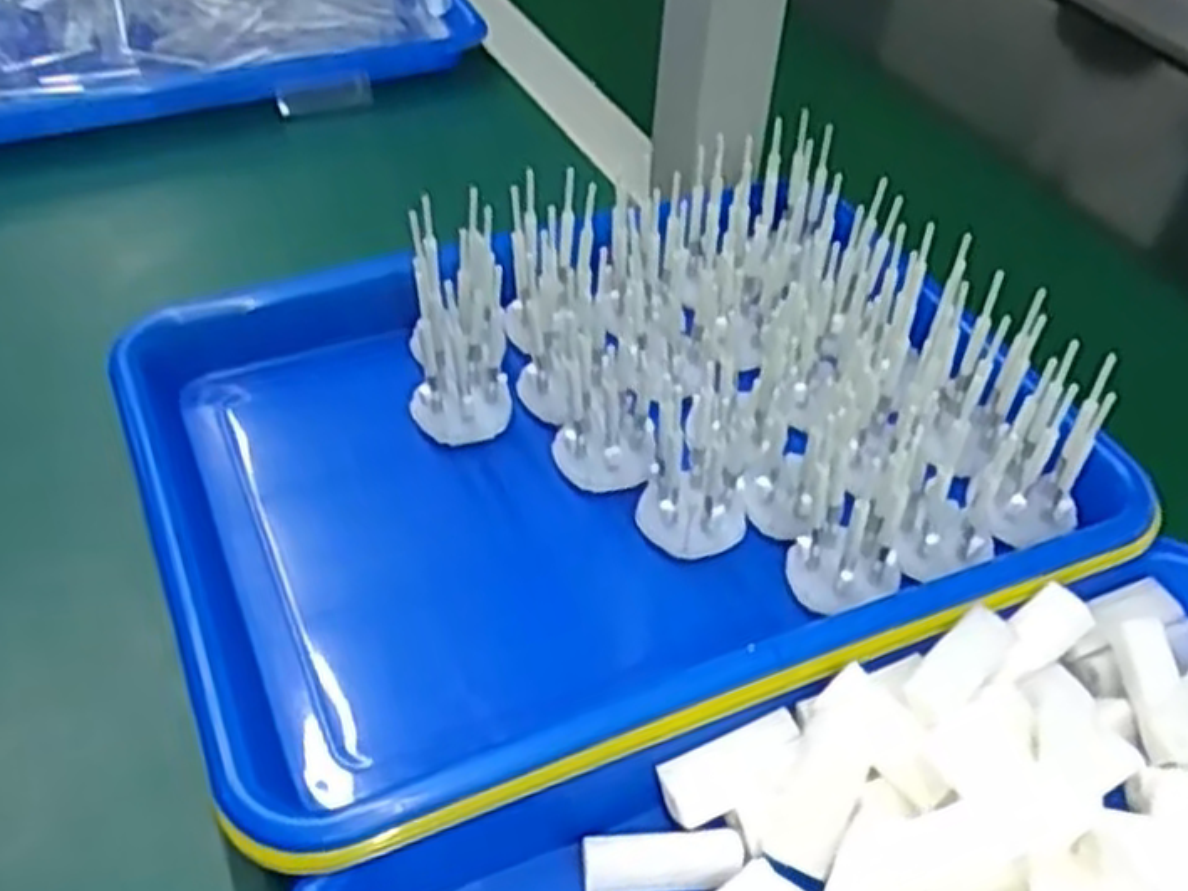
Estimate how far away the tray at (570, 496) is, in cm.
42.3
